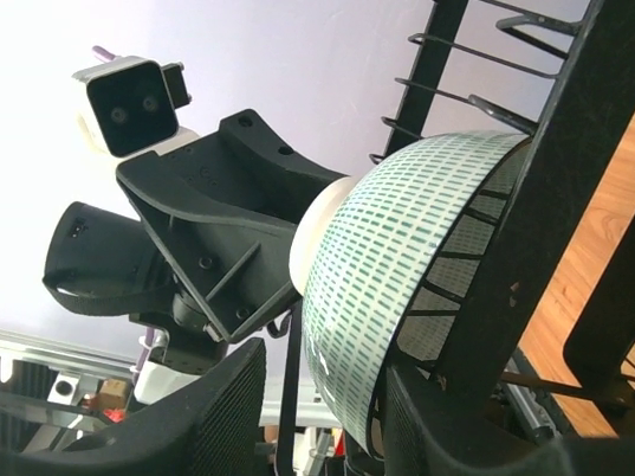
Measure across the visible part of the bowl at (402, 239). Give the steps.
Physical size ~ 8.3 cm
Opposite edges: (322, 394), (440, 135)
Apparent size = sqrt((440 - 322)**2 + (394 - 135)**2) = 285 px
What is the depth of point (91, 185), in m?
0.737
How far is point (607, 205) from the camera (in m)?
0.486
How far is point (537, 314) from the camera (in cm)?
56.1
